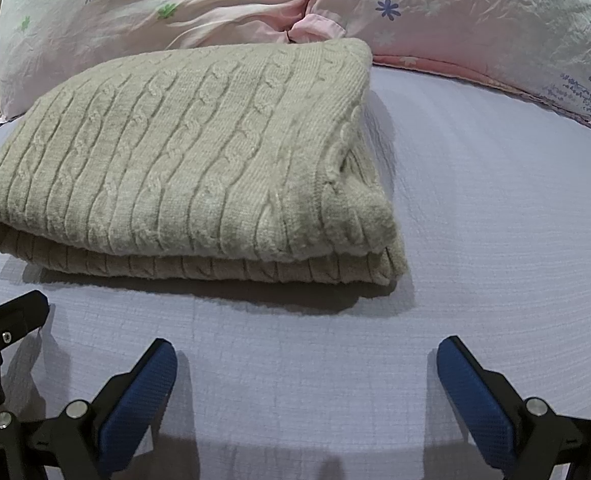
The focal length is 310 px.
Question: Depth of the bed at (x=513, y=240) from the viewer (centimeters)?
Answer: Approx. 14.6 cm.

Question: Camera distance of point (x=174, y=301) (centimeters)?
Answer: Approx. 12.9 cm.

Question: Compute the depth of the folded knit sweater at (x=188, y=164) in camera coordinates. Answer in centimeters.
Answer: Approx. 11.7 cm.

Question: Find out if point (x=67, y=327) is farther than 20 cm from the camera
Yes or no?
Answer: No.

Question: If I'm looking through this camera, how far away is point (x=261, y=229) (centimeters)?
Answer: Approx. 10.6 cm.

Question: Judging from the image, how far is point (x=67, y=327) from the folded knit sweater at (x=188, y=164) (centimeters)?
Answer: Approx. 10.0 cm.

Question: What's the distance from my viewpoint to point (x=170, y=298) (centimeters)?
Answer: Approx. 13.0 cm.

